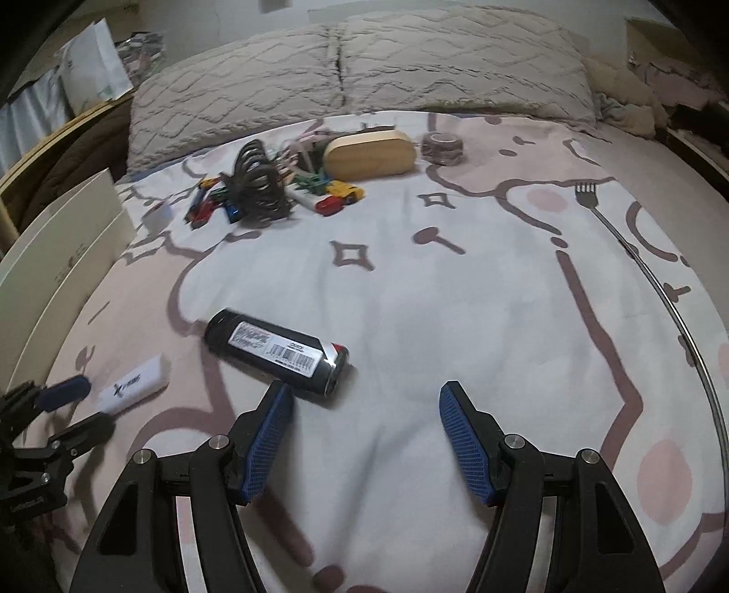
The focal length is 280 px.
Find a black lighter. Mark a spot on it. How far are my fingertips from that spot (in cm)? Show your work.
Where the fingertips would meet: at (368, 392), depth ≈ 12.9 cm
Black lighter: at (310, 363), depth ≈ 11.6 cm
Ahead = object depth - fingertip depth = 11.6 - 12.9 = -1.3 cm
Right of the fingertips ≈ -2.5 cm
Down from the fingertips ≈ -1.6 cm
Total distance = sqrt(ahead^2 + right^2 + down^2) = sqrt((-1.3)^2 + (-2.5)^2 + (-1.6)^2) = 3.2 cm
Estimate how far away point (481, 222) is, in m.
0.186
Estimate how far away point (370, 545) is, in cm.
7.6
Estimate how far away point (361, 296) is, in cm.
15.1
